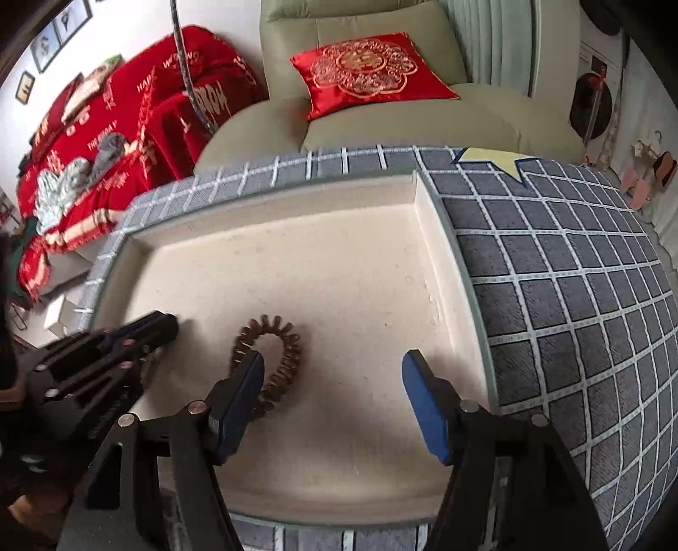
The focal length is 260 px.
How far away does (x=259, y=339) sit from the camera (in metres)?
0.158

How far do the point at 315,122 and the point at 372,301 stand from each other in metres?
0.592

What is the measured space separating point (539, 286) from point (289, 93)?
0.969m

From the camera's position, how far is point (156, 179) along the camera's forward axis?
0.616 metres

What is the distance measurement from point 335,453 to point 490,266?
156 mm

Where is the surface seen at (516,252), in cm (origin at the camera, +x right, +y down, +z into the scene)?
(14.1, -2.8, 16.1)

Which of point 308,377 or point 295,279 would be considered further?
point 295,279

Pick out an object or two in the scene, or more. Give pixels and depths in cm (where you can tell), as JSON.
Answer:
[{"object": "cream tray", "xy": [364, 263], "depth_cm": 17.5}, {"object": "grey checked tabletop", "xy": [571, 276]}, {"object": "brown spiral bracelet", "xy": [279, 360]}]

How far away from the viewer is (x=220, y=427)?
0.064m

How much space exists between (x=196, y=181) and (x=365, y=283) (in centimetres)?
27.6

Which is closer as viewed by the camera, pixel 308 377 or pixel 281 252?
pixel 308 377

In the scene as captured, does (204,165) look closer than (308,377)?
No

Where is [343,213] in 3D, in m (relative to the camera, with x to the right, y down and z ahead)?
(0.009, -0.061, 0.203)

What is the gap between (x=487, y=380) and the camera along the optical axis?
3.81 inches

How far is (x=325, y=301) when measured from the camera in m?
0.165

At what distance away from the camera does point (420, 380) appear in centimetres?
8.9

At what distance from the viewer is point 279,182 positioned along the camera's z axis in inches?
10.00

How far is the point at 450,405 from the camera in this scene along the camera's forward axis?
0.238 feet
